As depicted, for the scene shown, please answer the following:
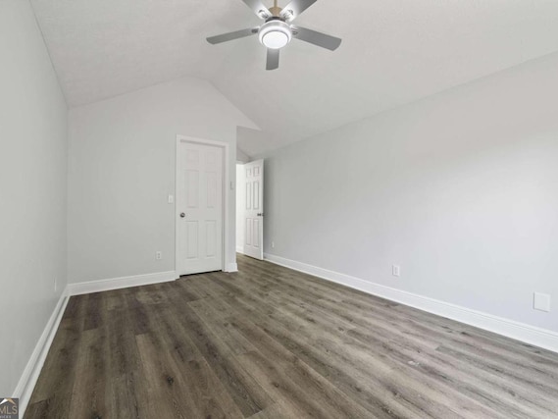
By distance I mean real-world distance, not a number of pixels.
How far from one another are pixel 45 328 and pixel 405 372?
2.71 m

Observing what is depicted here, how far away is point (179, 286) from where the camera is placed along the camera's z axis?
346cm

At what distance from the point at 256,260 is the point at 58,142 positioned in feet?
12.2

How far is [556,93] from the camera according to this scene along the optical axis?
2115mm

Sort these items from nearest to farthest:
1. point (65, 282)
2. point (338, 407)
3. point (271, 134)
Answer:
point (338, 407) → point (65, 282) → point (271, 134)

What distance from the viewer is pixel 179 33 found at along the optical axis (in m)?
2.53

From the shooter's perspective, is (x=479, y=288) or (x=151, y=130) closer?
(x=479, y=288)

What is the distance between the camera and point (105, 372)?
5.35 feet

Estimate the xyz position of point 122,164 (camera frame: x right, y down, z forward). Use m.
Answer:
(-2.16, -0.62, 3.36)

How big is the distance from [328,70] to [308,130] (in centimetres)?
128

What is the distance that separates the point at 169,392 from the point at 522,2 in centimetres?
351

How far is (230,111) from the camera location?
14.1 ft

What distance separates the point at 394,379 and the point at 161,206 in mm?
3388

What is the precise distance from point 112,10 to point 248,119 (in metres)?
2.73

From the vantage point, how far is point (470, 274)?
2539 millimetres

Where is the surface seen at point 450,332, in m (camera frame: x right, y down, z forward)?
(1.55, 1.11, 2.35)

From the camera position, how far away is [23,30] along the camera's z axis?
1.43 m

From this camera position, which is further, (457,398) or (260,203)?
(260,203)

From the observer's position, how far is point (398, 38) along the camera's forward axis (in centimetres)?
234

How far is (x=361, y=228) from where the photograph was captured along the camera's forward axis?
3510mm

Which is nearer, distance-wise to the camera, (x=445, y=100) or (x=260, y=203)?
(x=445, y=100)

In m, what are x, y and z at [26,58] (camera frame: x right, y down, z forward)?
(-1.56, -0.93, 1.49)

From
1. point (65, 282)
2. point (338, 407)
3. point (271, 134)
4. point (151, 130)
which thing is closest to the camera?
point (338, 407)
